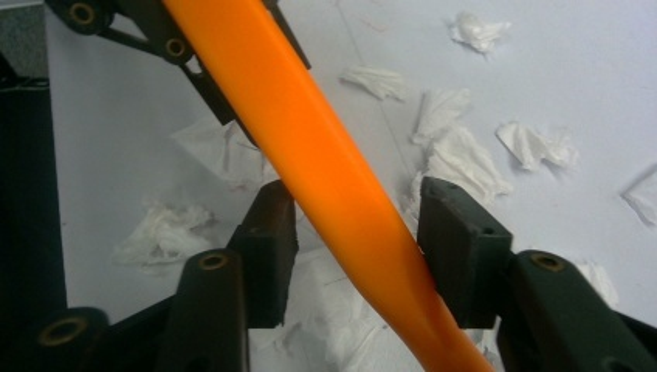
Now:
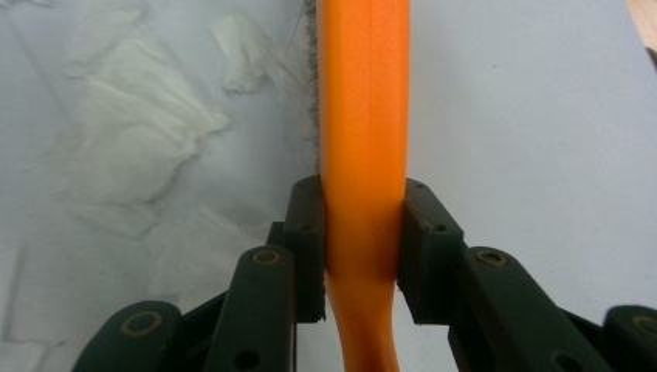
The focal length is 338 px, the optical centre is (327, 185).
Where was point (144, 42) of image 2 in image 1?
[464, 129]
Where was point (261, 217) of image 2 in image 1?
hidden
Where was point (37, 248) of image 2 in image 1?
hidden
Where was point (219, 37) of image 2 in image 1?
[505, 134]
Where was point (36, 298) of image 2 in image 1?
hidden
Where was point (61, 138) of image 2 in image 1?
[403, 180]
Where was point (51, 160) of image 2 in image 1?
[396, 192]
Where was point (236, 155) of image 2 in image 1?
[515, 214]
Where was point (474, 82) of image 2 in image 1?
out of view
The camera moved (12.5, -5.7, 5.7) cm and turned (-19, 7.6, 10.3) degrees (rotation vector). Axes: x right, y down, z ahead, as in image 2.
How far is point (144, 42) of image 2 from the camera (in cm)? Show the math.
Same point in image 1: (464, 129)
Lens distortion: small
Corrected for the turn = (464, 129) rotated by (19, -7.6, -10.3) degrees = (404, -15)
Parallax in x = 404 - 144 = 260 px
Pixels from centre = 404 - 327 = 77 px
Depth = (focal length * move right - pixels from centre * move ahead) / parallax = (338 * 12.5 - 77 * 5.7) / 260 = (4225 - 438.9) / 260 = 3786.1 / 260 = 14.6 cm
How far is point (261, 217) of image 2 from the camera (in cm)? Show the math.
Same point in image 1: hidden, so can't triangulate
Depth by eye: about 15.5 cm
